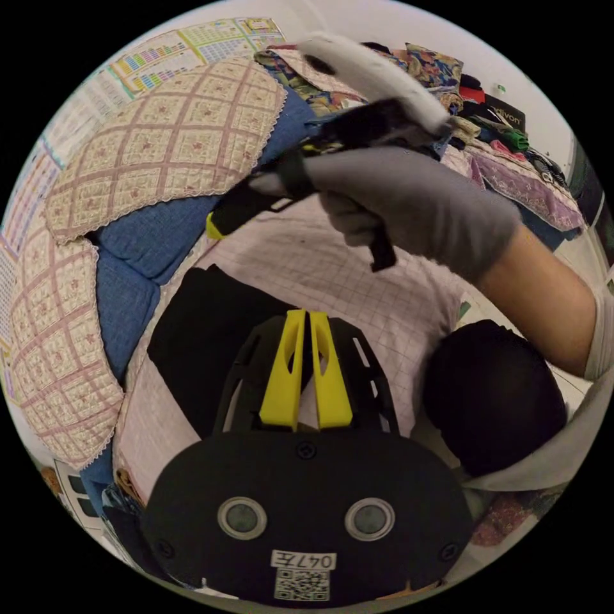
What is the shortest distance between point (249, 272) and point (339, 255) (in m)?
0.261

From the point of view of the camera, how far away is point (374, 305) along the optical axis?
1.227 feet

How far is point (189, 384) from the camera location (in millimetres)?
391

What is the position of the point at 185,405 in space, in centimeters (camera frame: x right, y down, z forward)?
(-33.0, 25.0, 37.5)

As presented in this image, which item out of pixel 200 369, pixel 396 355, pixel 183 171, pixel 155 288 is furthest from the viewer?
pixel 155 288

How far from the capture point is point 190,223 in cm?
61.4

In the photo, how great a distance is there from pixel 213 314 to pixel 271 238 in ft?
0.971

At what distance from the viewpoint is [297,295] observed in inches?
17.05

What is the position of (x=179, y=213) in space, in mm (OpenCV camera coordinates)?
(-523, -398, 552)

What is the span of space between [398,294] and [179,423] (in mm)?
669

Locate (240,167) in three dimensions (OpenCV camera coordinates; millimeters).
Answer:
(-313, -665, 636)

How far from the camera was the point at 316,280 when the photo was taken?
0.436 m

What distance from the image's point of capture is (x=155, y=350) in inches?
18.44

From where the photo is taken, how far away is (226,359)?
38.2 cm

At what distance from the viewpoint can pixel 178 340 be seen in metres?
0.447

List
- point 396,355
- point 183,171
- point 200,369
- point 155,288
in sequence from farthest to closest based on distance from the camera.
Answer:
1. point 155,288
2. point 183,171
3. point 200,369
4. point 396,355

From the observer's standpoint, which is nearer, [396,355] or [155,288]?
[396,355]

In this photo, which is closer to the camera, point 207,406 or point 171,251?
point 207,406

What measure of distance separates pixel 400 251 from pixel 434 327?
0.203 m

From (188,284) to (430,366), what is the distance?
27.41 inches

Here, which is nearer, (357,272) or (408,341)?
(408,341)

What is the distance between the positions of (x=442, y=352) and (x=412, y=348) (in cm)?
6.5

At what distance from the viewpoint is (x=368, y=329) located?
359mm
